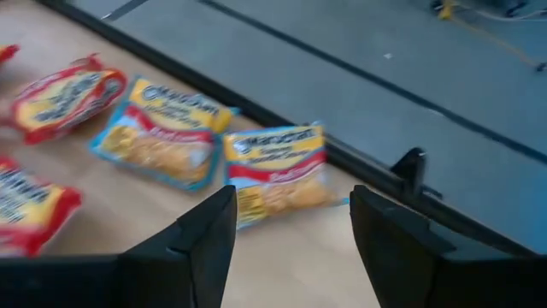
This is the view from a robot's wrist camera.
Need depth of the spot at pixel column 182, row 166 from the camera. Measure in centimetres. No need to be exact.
~31 centimetres
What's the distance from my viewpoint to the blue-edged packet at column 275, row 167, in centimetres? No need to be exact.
~31 centimetres
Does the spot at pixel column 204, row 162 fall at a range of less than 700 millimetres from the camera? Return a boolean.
True
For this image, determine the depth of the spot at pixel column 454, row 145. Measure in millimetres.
~1540 millimetres
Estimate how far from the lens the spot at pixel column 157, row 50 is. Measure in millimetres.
~415 millimetres
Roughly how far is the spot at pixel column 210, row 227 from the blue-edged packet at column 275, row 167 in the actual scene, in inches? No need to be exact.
~9 inches
